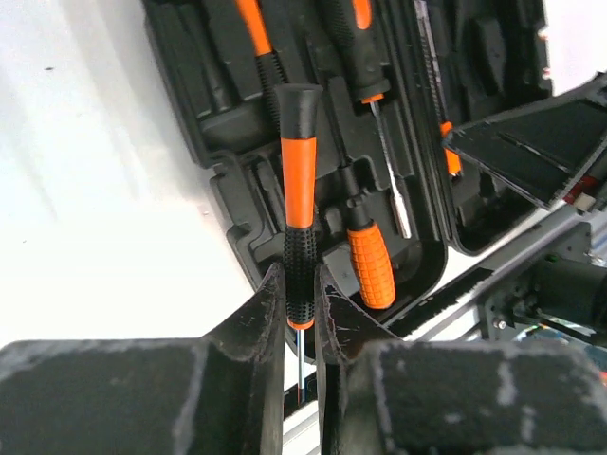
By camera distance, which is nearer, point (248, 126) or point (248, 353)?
point (248, 353)

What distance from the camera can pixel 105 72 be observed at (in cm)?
18.1

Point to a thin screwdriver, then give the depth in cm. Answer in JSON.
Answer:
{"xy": [299, 190], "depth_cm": 12.8}

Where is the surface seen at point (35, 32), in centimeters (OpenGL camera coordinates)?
(-12.3, 8.9, -16.5)

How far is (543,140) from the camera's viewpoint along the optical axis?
21.2 centimetres

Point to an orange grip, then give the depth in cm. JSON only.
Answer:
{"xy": [370, 265], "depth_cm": 25.2}

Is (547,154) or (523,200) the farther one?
(523,200)

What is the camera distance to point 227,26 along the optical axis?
0.182 m

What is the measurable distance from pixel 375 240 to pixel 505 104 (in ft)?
0.592

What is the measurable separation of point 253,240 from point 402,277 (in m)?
0.131

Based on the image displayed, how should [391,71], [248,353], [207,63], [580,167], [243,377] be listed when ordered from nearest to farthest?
[243,377], [248,353], [207,63], [580,167], [391,71]

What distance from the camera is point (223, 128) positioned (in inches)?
7.44

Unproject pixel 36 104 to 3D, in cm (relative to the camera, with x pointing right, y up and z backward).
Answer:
(-12.5, 5.7, -17.0)

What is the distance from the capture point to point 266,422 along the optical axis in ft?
0.219

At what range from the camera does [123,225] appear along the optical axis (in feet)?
0.643

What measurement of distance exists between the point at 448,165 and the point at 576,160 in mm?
81

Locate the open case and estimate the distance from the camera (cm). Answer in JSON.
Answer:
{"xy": [191, 76], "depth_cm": 17.5}

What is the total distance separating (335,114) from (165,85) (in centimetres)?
9.5

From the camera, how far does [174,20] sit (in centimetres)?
17.1

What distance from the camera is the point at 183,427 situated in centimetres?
3.3
